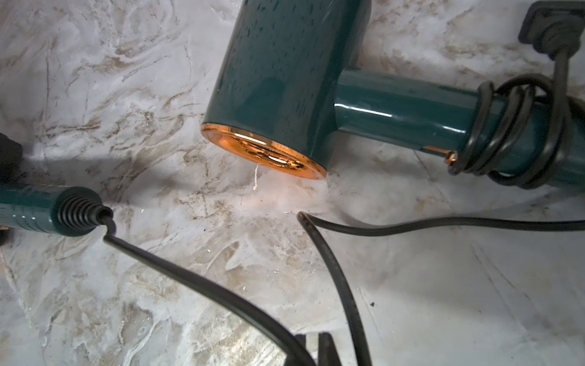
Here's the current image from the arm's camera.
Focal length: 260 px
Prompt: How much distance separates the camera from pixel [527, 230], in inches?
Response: 5.3 in

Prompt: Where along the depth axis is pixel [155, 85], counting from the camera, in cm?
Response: 25.4 cm

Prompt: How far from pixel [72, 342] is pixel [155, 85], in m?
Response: 0.226 m

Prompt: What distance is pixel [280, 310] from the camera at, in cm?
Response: 17.7 cm

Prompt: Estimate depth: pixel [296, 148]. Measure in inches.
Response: 4.9 in

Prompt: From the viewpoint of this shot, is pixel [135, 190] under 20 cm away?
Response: Nope

